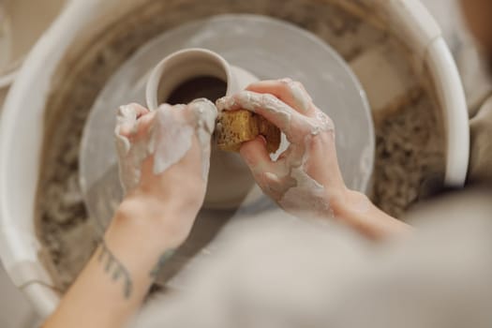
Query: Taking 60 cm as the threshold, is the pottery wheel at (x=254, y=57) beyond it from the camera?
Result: Yes.
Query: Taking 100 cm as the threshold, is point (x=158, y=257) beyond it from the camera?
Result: No.
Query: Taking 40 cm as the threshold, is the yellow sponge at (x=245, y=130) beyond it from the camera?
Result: Yes.
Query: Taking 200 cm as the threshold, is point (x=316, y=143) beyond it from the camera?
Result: No.
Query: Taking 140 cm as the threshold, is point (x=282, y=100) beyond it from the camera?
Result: No.
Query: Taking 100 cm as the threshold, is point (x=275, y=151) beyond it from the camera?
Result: No.
